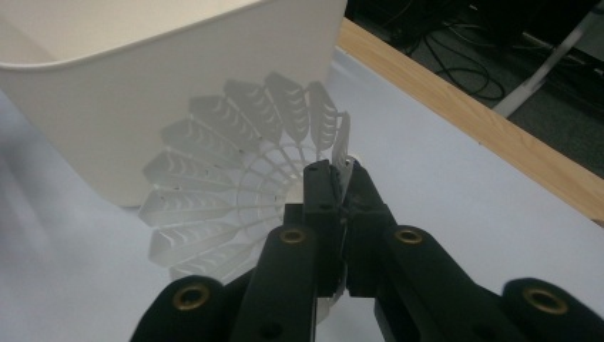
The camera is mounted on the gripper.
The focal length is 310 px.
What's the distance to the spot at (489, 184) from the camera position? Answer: 31.1 centimetres.
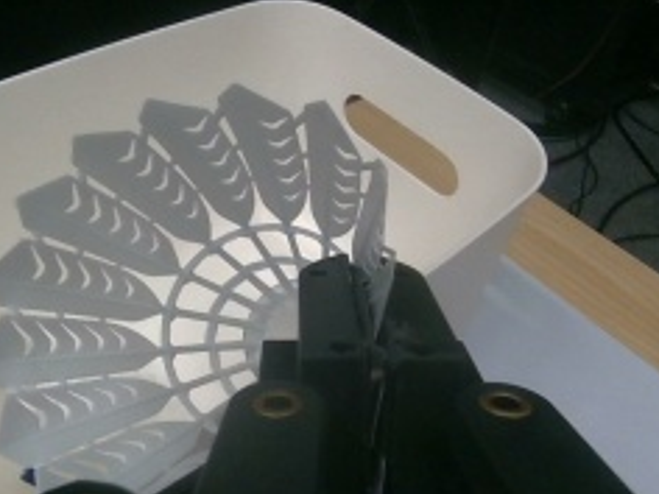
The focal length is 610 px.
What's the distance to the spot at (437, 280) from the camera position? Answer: 21.4 centimetres.
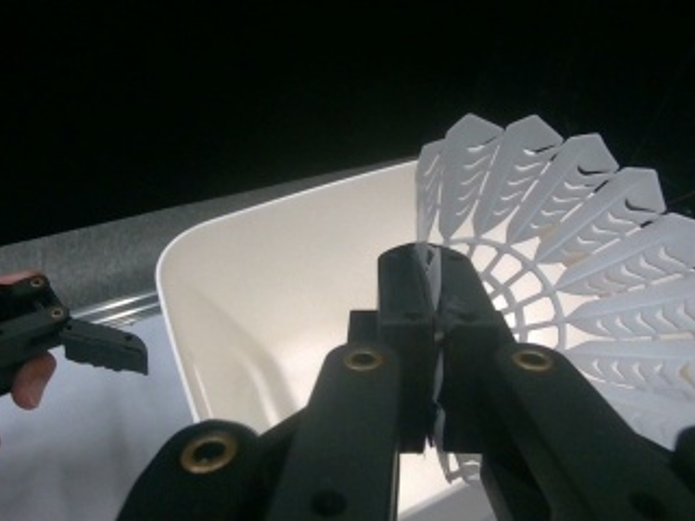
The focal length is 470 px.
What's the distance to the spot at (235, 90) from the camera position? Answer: 113.0 centimetres.
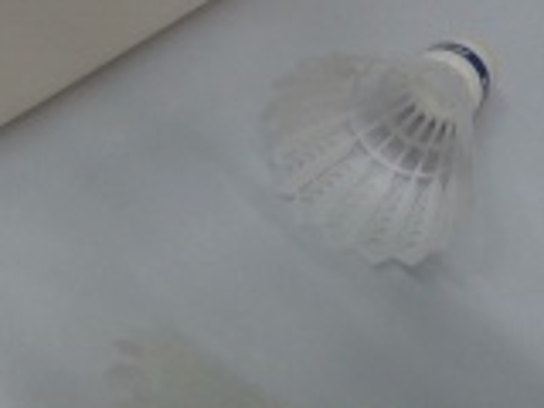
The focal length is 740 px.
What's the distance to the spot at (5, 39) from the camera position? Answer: 20.2 centimetres.
